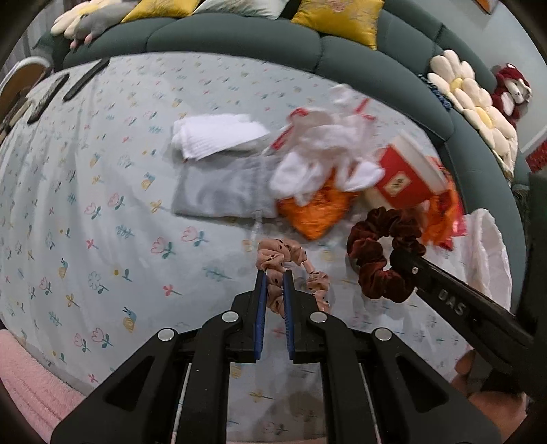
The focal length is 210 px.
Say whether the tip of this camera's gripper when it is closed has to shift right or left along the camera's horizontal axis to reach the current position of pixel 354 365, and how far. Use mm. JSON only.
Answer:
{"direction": "right", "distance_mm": 24}

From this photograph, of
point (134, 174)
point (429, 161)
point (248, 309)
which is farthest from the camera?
point (134, 174)

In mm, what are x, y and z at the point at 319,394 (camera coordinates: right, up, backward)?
(41, -157, -141)

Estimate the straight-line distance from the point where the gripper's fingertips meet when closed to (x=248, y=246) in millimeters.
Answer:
60

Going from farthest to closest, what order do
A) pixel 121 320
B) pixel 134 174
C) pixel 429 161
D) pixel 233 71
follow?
pixel 233 71, pixel 134 174, pixel 429 161, pixel 121 320

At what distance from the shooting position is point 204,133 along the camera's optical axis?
200 mm

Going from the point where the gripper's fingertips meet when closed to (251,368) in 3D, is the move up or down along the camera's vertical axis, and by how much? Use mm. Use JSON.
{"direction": "down", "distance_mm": 86}

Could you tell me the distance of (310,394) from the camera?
139mm

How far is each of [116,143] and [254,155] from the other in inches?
7.07

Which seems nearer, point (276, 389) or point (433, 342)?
point (276, 389)

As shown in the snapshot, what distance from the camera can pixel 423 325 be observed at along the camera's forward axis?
0.19m

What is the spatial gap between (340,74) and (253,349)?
2.701 feet

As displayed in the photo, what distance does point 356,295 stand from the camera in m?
0.19

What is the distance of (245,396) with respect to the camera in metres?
0.13

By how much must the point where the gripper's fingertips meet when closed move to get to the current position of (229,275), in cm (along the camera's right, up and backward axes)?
(-3.7, -1.0, -4.0)

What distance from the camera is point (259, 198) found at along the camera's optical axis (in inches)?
7.23

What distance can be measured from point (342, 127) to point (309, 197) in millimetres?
73

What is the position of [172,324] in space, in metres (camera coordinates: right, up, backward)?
(-0.083, -0.084, -0.143)

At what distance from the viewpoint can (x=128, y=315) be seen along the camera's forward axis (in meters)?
0.14

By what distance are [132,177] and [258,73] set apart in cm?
28.0

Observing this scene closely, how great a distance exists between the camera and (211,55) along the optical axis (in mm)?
315

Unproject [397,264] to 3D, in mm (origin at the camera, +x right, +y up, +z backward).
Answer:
(105, -37, -157)

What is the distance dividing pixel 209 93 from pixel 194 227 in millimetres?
214

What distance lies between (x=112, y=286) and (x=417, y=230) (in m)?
0.28

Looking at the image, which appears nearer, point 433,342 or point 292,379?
point 292,379

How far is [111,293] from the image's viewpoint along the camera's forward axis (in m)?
0.14

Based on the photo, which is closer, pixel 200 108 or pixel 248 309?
pixel 248 309
